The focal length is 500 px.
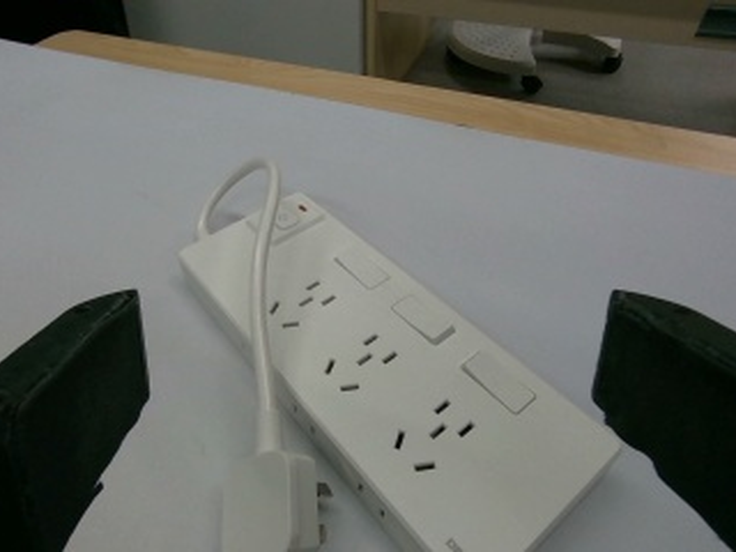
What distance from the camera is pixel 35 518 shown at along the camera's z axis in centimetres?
5.9

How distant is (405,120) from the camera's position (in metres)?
0.41

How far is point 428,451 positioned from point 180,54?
545 mm

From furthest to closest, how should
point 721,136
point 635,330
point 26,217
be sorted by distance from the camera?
1. point 721,136
2. point 26,217
3. point 635,330

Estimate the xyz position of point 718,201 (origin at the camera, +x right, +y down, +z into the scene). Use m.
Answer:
(0.224, -0.048, 0.340)

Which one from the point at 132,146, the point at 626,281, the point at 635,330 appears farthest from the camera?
the point at 132,146

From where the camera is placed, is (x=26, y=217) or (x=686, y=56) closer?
(x=26, y=217)

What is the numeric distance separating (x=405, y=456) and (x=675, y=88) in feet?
6.65

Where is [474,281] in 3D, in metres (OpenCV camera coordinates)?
(0.060, 0.003, 0.289)

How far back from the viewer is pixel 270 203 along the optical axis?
0.24m

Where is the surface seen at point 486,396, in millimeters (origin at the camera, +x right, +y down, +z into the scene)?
(48, 50, 210)

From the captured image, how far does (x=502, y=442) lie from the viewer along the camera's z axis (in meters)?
0.20

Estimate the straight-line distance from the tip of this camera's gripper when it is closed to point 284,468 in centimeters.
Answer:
8.8

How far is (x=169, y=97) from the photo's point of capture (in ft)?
1.45

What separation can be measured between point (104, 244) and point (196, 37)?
1567mm

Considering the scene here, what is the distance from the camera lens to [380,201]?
1.114ft

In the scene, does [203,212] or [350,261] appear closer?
[350,261]

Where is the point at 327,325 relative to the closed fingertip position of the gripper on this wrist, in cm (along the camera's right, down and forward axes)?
(-1.8, 1.7, 12.2)

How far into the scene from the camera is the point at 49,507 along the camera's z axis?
6.1cm

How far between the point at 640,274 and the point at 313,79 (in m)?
0.36

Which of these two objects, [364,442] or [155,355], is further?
[155,355]

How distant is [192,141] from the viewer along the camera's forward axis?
391 millimetres

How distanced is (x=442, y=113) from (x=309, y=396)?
0.33m

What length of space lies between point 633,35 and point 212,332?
4.502 feet

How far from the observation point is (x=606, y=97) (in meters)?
1.75

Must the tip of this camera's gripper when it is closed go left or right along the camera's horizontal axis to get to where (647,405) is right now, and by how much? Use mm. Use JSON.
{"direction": "right", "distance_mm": 47}

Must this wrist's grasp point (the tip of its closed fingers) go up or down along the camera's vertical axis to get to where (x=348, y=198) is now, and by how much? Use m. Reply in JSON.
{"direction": "up", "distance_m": 0.059}
